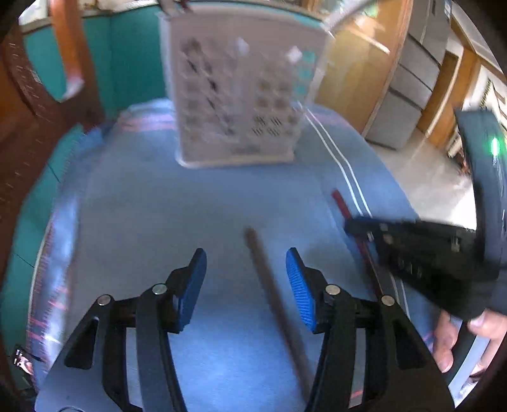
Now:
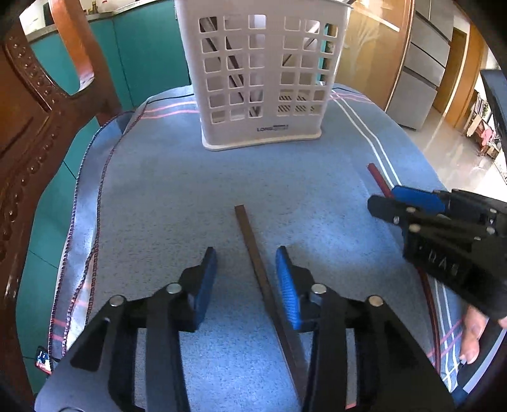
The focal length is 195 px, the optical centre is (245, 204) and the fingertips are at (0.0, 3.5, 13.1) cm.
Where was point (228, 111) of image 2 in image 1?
[203, 132]
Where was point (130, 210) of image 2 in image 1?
[109, 218]
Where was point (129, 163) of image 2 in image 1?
[109, 173]
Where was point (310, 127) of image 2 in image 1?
[282, 151]
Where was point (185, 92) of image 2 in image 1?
[165, 107]
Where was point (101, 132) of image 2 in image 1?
[84, 139]
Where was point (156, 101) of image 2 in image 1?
[137, 111]
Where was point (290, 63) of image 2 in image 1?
[266, 90]
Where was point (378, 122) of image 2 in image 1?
[352, 147]
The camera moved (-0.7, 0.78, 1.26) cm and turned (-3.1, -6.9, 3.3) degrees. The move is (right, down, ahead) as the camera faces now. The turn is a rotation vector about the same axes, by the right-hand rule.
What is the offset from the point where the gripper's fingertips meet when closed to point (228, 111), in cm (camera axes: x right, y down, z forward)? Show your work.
In image 1: (203, 132)
Lens distortion: too large to triangulate
Depth ≈ 16.3 cm
Right of the camera ≈ -1.5 cm
Down from the camera ≈ -8.4 cm
Offset = (right, down, depth) - fingertips = (-1.5, -8.4, 16.3) - (0.0, 3.5, 13.1) = (-1.5, -11.9, 3.2) cm
Would closing now pinch that exact spot? no
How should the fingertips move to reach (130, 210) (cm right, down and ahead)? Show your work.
In image 1: (109, 218)
Lens distortion: too large to triangulate
Depth ≈ 14.0 cm
Right of the camera ≈ -9.4 cm
Down from the camera ≈ 0.5 cm
Offset = (right, down, depth) - fingertips = (-9.4, 0.5, 14.0) - (0.0, 3.5, 13.1) = (-9.4, -3.0, 0.9) cm
Would closing now pinch that exact spot? no
